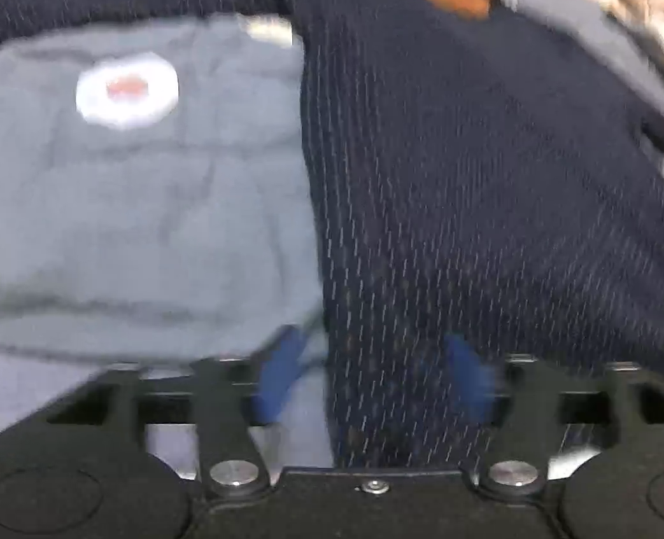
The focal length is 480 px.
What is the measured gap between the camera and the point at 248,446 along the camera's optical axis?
7.2 centimetres

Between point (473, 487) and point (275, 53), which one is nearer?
point (473, 487)

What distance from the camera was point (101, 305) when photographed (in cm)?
19.6

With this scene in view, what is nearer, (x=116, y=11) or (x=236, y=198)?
(x=236, y=198)

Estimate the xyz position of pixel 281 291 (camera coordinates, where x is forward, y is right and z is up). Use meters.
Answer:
(0.228, -0.024, -0.010)

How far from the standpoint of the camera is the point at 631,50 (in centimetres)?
73.5

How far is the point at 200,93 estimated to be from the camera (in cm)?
28.0

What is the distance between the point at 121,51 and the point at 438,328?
27.1cm

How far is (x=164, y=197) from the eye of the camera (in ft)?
0.76

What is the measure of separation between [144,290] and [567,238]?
268 mm

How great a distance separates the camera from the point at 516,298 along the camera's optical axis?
260mm

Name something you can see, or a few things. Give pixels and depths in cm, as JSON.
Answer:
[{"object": "smooth grey jacket", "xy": [44, 196], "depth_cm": 20.8}, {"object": "navy ribbed-knit sweater", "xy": [490, 183], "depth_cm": 30.7}]

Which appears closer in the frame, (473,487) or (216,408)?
(473,487)

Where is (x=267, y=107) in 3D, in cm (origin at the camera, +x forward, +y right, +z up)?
(29.3, -4.3, 10.3)

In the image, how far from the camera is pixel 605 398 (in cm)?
8.1

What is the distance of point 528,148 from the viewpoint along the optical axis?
35.0cm

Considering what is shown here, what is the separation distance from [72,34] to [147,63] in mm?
71

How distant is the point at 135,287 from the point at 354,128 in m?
0.17
